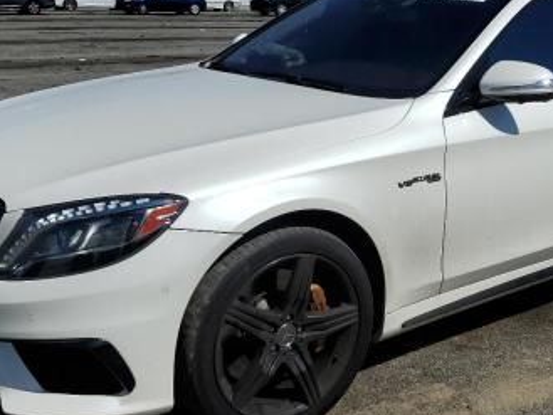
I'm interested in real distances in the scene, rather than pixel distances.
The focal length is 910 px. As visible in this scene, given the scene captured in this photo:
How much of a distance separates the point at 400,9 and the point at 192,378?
6.76ft

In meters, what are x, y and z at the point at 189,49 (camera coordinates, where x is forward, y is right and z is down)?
(20.83, -1.97, -3.59)

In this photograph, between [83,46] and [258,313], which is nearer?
[258,313]

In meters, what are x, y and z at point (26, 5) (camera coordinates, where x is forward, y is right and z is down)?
(40.41, -10.85, -8.78)

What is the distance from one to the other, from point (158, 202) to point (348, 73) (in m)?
1.31

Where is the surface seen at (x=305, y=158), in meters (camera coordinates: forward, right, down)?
(3.06, 0.10, -0.16)

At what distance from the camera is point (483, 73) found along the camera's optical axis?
3567 millimetres

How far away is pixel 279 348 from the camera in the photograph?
10.1ft

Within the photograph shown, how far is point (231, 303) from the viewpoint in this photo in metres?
2.92

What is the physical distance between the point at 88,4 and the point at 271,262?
46569 millimetres

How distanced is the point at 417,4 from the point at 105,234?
201 centimetres

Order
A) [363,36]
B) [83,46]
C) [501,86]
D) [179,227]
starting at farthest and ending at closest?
[83,46] → [363,36] → [501,86] → [179,227]

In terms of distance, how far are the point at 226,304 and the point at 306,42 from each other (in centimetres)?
173

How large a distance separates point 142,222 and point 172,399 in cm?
59

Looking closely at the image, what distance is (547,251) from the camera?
3876mm

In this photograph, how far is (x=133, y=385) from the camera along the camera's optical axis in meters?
2.83

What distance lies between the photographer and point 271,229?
3.00m

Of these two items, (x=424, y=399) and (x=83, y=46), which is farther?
(x=83, y=46)

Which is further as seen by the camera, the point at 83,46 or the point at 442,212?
the point at 83,46

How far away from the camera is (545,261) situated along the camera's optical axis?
3904mm

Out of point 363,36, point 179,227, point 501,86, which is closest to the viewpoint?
point 179,227

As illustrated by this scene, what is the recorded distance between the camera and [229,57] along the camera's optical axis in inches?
178

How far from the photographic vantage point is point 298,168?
302cm
